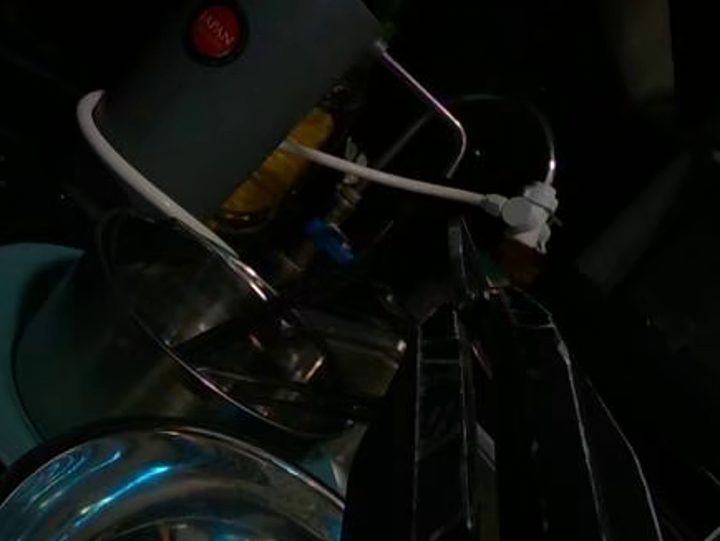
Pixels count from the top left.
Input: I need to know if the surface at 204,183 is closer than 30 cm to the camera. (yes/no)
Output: no
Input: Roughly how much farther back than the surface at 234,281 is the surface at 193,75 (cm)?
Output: 8.4 cm
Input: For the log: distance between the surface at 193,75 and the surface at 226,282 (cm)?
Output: 17.4 cm
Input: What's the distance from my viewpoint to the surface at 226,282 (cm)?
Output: 40.3 cm
